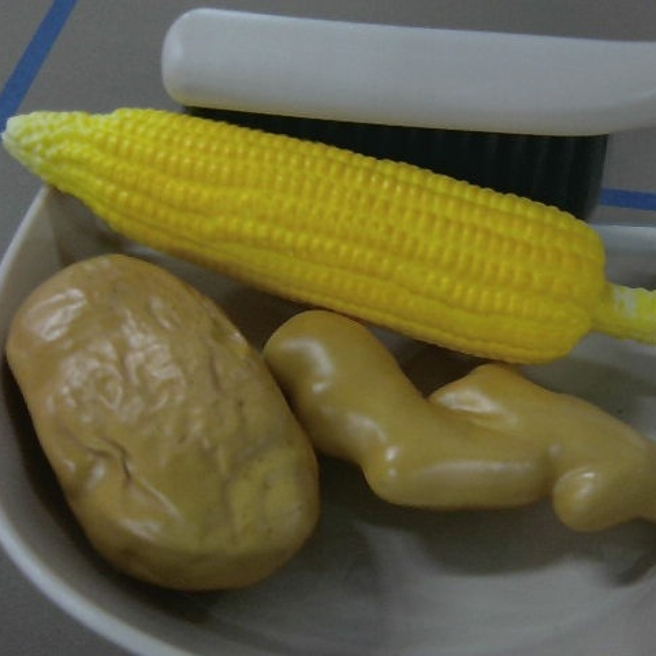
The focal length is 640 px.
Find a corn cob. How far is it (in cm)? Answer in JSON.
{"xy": [458, 265], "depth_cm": 17.2}
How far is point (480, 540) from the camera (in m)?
0.186
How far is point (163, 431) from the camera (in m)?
0.135
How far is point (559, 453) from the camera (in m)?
0.168
